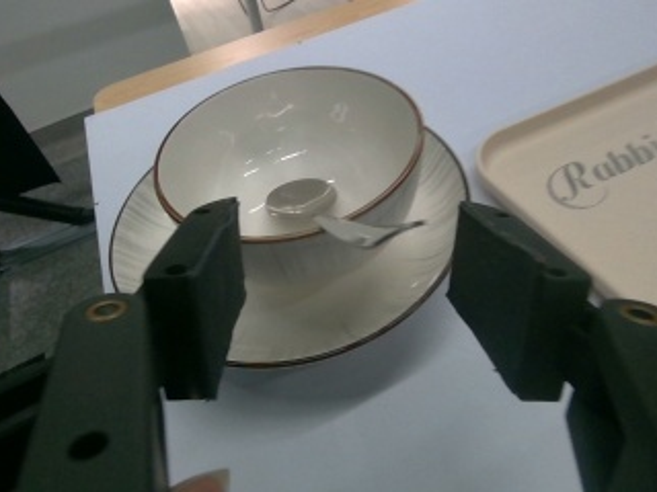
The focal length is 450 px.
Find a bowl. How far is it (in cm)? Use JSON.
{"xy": [311, 121], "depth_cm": 22.8}
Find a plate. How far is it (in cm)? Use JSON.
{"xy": [304, 322], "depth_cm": 19.7}
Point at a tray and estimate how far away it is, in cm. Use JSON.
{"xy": [621, 169], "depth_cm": 24.3}
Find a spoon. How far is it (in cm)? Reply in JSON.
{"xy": [300, 199], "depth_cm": 22.6}
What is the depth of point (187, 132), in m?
0.213
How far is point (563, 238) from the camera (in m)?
0.220
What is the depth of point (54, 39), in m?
1.472
